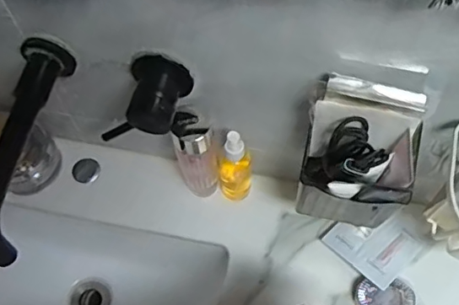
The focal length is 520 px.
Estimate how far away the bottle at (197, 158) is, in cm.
59.6
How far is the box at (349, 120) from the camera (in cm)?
50.4
